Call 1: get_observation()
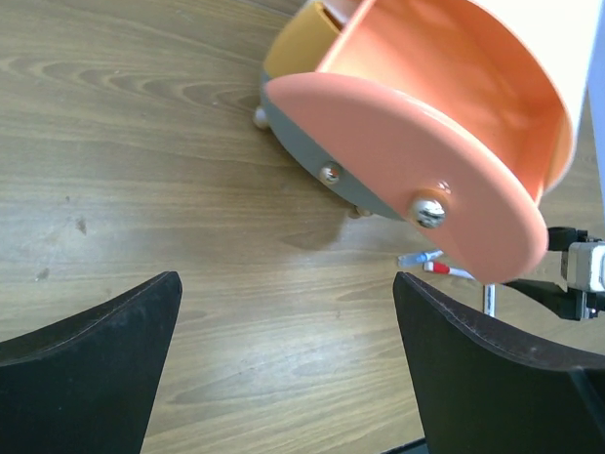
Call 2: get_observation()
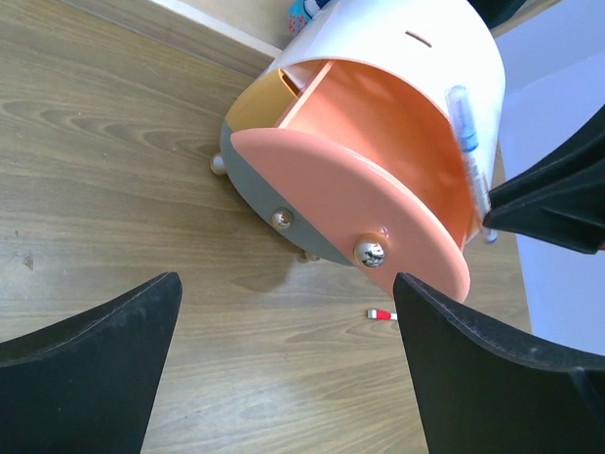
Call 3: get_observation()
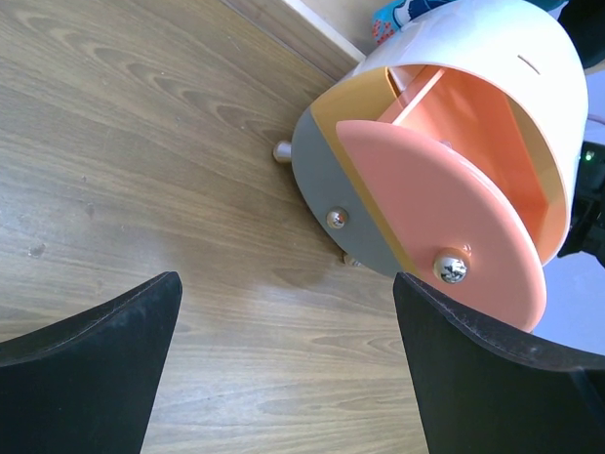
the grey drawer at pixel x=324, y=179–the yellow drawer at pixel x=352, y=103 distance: 0.09 metres
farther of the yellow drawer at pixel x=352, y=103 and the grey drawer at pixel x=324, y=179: the grey drawer
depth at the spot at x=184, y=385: 0.33 metres
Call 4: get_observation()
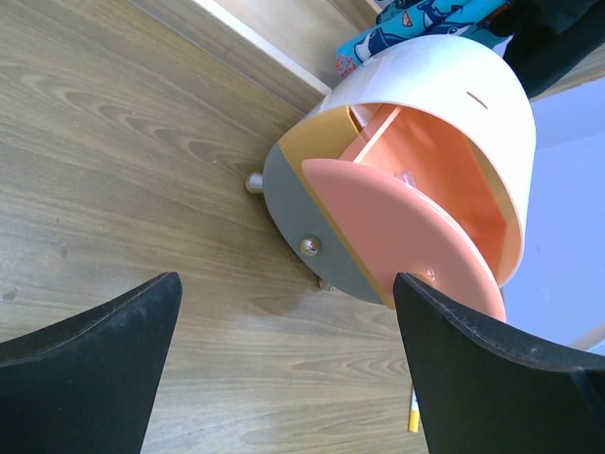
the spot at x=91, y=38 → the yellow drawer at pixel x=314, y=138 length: 0.22 metres
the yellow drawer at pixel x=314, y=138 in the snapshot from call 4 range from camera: 0.32 metres
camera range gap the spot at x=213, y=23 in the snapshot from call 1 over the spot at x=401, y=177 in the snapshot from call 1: 0.18 metres
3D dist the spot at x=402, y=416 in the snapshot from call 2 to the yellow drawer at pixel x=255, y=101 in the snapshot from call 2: 0.47 metres
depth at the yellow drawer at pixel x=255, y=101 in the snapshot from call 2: 0.30 metres
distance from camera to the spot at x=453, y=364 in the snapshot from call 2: 0.09 metres
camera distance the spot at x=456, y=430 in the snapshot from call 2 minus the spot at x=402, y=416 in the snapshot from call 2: -0.44 metres
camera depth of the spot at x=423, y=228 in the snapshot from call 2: 0.22 metres
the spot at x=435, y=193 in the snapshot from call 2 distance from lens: 0.36 metres
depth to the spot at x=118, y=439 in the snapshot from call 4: 0.10 metres
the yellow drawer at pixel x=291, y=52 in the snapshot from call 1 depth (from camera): 0.27 metres
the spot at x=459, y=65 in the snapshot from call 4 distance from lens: 0.32 metres
